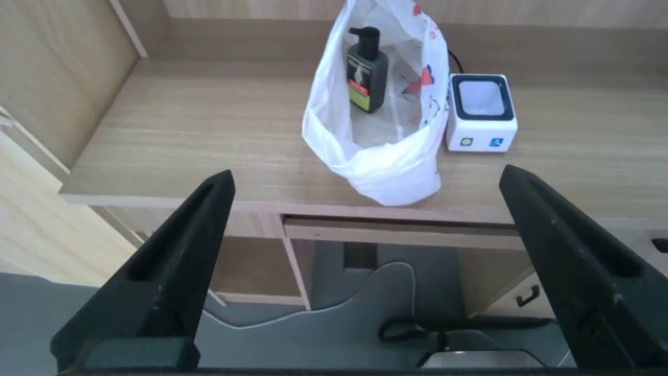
The camera sees point 351,192 at a depth of 513 millimeters.
The photo places point 329,132 at a depth of 445 millimeters.
Of point 317,267 and point 595,256, the more remote from the camera is point 317,267.
distance from point 317,267 to point 329,132 is roughly 816 millimeters
Point 123,280 appears at a camera distance of 81 millimeters.
